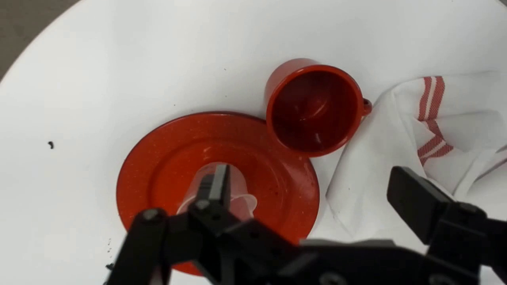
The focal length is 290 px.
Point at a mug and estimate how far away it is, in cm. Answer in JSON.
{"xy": [317, 110], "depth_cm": 33.5}
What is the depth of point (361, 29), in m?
0.32
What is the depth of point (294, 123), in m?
0.34
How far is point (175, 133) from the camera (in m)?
0.34
